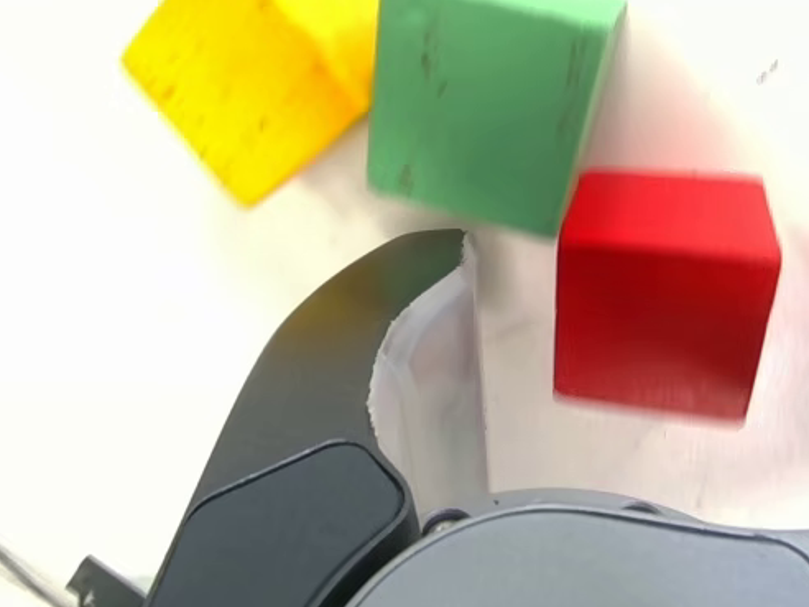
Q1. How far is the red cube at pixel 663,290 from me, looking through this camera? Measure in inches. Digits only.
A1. 4.8

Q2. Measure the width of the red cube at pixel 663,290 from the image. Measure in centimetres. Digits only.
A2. 4.0

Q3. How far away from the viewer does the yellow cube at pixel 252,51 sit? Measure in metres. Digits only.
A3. 0.120

